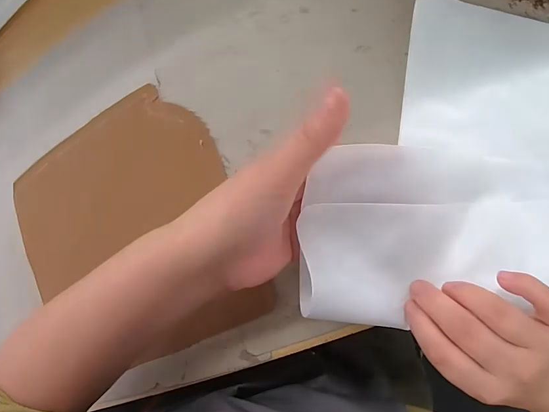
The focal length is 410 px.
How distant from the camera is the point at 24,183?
14.61 inches

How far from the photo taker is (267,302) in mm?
297

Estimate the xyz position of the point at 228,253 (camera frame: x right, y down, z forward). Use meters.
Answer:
(-0.026, 0.026, 0.223)

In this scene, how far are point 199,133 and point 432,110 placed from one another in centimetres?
17.7

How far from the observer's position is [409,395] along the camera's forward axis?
34.9cm

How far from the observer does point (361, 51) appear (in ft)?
0.941

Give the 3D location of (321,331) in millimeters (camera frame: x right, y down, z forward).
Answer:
(34, 93, 288)

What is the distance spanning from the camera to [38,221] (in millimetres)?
361

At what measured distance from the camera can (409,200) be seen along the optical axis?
10.08 inches

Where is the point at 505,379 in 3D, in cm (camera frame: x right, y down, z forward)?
(13.4, 10.1, 19.4)

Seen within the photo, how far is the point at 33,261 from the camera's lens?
0.362 metres

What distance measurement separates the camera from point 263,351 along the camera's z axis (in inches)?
11.72

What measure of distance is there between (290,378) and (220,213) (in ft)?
0.625

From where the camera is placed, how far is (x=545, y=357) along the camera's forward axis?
190 millimetres

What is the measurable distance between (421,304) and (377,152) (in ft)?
0.333

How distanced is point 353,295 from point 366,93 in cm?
14.6

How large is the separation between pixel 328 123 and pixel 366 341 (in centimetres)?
33.8
